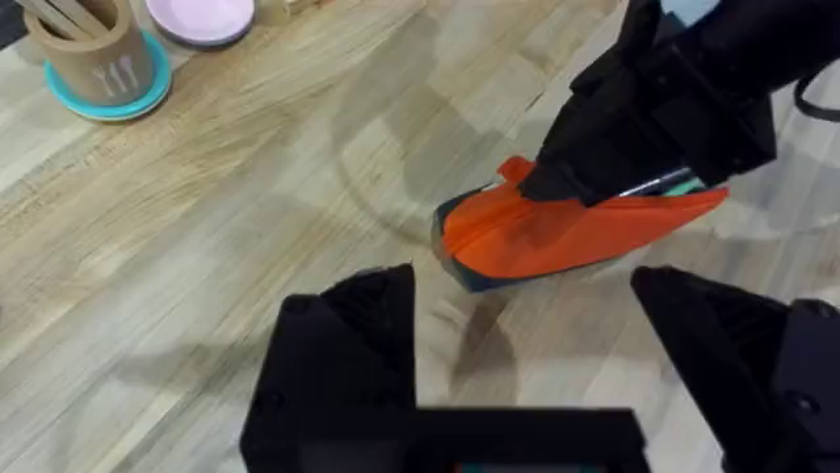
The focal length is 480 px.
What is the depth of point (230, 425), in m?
0.31
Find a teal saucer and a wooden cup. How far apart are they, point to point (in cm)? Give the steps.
Teal saucer: pixel (97, 112), depth ≈ 33.4 cm
Wooden cup: pixel (103, 66), depth ≈ 30.4 cm
Offset across the image ≈ 3.1 cm
Depth offset = 33.4 - 30.4 = 3.0 cm
Total distance = sqrt(offset across the image^2 + depth offset^2) = sqrt(3.1^2 + 3.0^2) = 4.3 cm
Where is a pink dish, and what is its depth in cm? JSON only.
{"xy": [208, 21], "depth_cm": 37.9}
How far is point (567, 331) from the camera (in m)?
0.39
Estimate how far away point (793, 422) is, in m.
0.10
